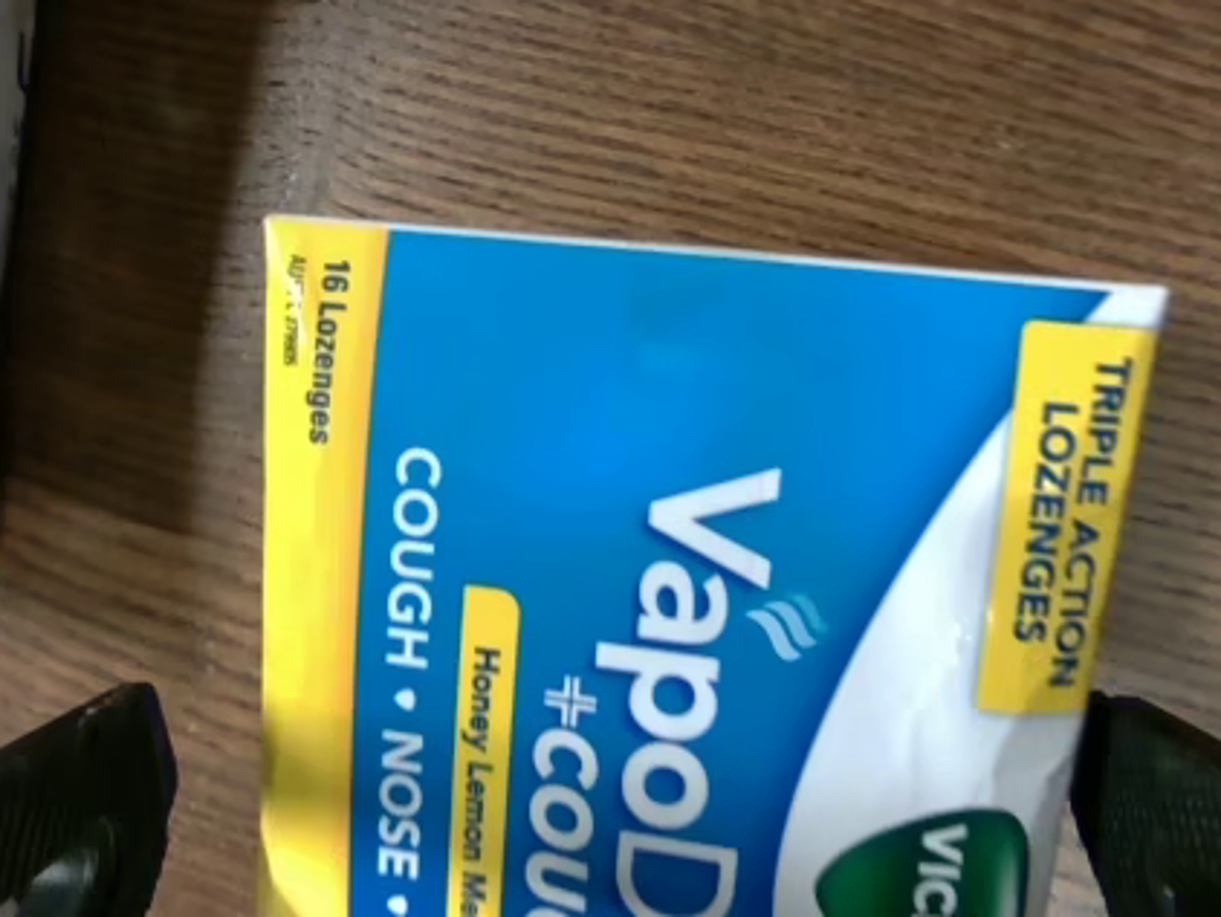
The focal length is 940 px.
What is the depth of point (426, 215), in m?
0.11
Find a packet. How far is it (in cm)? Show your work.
Position in the image: (695, 493)
Edge pixels: (267, 566), (1109, 574)
Size in the image = sqrt((1109 - 267)^2 + (574 - 566)^2) = 842 px
Actual size ≈ 7.7 cm
Depth = focal length * actual size / size in the image = 940 * 7.7 / 842 = 8.6 cm
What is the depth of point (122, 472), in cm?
12.1
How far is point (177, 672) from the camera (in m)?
0.12
